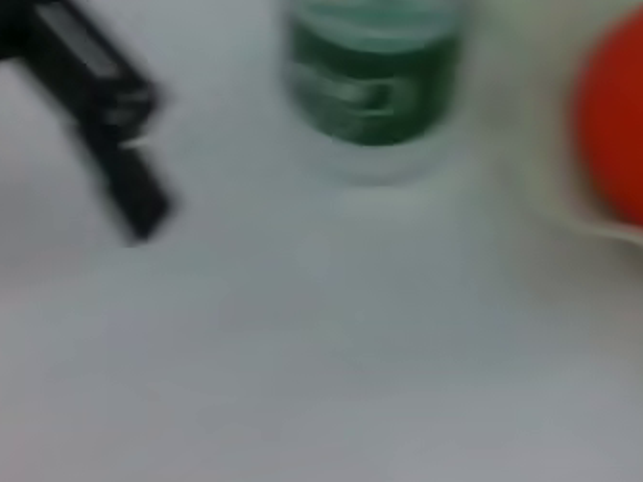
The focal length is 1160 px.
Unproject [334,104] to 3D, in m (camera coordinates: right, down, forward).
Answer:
(0.004, -0.042, 0.353)

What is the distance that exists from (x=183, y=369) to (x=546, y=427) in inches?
4.42

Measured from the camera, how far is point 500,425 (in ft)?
1.173

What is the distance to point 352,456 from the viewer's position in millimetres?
353

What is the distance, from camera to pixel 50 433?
1.164ft

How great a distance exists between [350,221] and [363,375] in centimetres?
5.3

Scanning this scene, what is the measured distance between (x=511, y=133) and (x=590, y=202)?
37 mm

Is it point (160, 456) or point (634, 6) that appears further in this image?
point (634, 6)

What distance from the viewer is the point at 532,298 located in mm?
376

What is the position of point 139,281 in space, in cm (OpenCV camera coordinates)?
(-5.7, 1.2, 37.5)

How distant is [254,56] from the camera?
41.4 cm

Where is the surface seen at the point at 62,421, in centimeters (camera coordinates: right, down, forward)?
(-7.6, 5.3, 35.6)

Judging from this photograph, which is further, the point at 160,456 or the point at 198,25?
the point at 198,25

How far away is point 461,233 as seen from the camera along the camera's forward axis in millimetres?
385

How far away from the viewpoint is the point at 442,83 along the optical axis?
1.161ft

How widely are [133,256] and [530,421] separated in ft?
0.445

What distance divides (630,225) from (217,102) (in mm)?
147

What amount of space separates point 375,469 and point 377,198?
3.55 inches

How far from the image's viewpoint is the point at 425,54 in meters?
0.333

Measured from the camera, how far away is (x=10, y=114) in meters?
0.400
